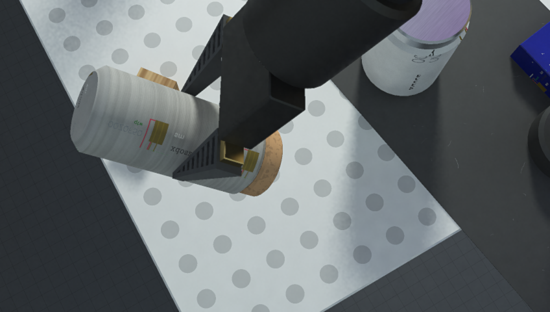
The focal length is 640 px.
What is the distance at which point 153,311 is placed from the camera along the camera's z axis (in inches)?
56.72

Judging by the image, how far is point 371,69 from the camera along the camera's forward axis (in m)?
0.662

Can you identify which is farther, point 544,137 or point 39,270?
point 39,270

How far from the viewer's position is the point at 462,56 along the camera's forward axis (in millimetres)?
699

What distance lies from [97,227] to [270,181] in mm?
1106

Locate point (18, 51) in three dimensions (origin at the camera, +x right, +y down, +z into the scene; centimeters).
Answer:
(-64.3, -26.2, 160.5)

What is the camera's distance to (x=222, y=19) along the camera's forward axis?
16.90 inches

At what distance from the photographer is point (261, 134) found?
0.371 meters

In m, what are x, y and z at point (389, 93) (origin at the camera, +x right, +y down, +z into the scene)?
(0.121, -0.066, 0.679)

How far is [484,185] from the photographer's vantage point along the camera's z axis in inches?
26.00

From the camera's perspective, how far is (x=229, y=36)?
40.3 centimetres

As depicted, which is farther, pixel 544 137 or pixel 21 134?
pixel 21 134

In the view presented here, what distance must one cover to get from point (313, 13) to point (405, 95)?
39.3cm

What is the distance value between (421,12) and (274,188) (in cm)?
22.4

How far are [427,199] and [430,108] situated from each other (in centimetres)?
9.9

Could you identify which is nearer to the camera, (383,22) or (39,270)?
(383,22)

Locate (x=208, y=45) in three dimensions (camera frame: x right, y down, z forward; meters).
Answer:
(-0.046, -0.076, 0.443)

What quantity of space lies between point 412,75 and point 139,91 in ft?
1.009

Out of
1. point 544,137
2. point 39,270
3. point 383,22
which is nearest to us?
point 383,22

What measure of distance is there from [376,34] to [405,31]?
0.270 m

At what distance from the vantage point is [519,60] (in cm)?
68.9

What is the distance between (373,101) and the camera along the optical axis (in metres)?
0.683

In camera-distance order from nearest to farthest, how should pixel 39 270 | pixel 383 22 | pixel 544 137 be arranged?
pixel 383 22
pixel 544 137
pixel 39 270
